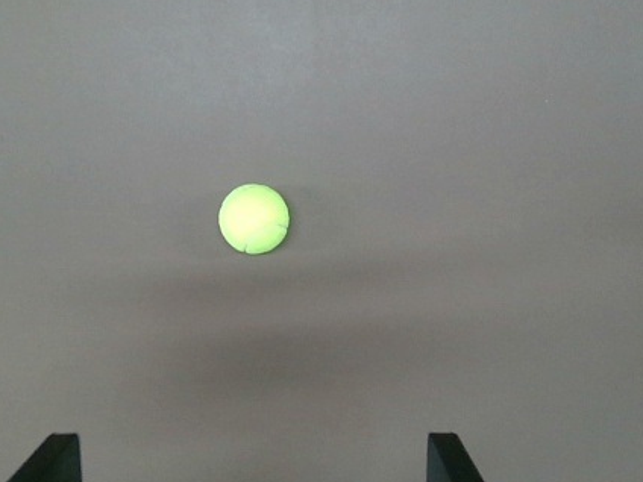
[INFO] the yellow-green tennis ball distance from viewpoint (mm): 542
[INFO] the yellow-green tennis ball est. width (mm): 65
